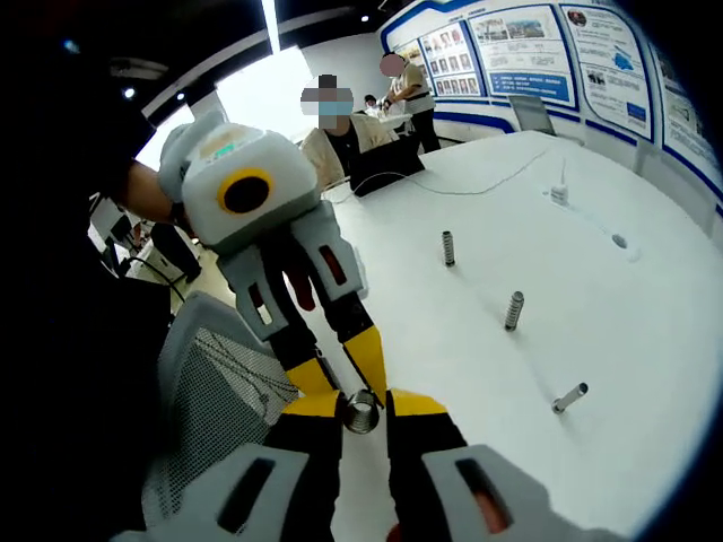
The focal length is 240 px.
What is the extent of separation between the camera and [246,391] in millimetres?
251

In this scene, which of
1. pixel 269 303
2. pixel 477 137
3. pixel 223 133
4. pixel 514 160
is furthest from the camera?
pixel 477 137

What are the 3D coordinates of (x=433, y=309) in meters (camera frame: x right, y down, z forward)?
(0.088, 0.040, 0.301)

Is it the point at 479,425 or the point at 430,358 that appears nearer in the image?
the point at 479,425

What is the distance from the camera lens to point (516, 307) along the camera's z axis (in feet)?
0.702

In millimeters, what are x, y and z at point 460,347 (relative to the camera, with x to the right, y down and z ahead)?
(109, 78, 252)

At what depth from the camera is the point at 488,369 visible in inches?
8.68

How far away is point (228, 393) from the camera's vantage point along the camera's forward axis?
229 millimetres

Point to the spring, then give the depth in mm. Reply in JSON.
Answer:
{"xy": [359, 412], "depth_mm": 101}

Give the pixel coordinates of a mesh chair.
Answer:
(220,395)

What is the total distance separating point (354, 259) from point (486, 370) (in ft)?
0.639

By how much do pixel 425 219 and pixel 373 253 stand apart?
132mm

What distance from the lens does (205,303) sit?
10.07 inches

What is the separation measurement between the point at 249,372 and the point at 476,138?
3.373 metres

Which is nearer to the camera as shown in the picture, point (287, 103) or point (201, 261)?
point (201, 261)

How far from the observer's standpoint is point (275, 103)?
3.136 metres

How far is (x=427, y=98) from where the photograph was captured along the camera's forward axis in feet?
6.118

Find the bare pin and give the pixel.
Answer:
[571,395]

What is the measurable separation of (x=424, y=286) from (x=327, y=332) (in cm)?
15.4

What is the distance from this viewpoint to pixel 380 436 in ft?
0.677
